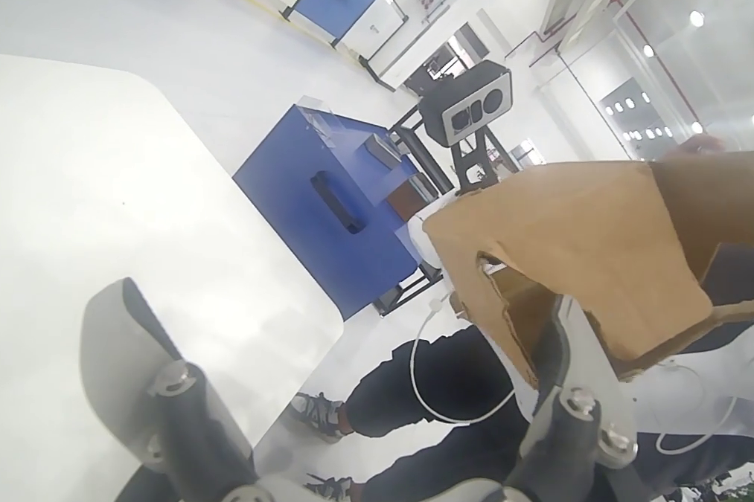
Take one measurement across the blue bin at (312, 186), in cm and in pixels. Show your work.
Physical span ~ 40.4 cm
Edge pixels: (281, 119), (407, 277)
Span in the image = sqrt((407 - 281)**2 + (277 - 119)**2) = 202 px
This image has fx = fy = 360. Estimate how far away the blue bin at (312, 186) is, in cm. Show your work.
Depth = focal length * physical span / span in the image = 360 * 40.4 / 202 = 72.0 cm
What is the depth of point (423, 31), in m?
5.58
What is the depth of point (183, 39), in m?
2.24
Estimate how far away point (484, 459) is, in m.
0.73
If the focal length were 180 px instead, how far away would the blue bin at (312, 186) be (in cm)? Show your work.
Depth = focal length * physical span / span in the image = 180 * 40.4 / 202 = 36.0 cm
